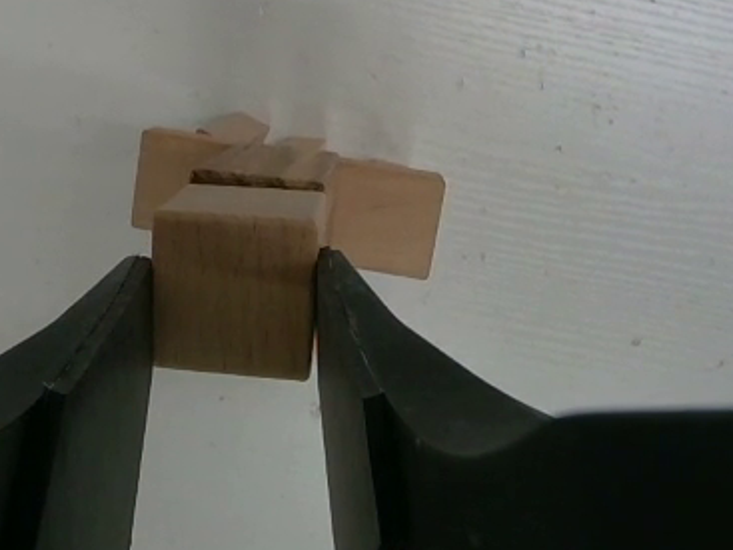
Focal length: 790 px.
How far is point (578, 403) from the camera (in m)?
0.313
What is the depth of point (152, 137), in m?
0.232
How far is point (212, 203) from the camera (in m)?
0.147
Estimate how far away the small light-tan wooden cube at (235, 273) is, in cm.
15.0
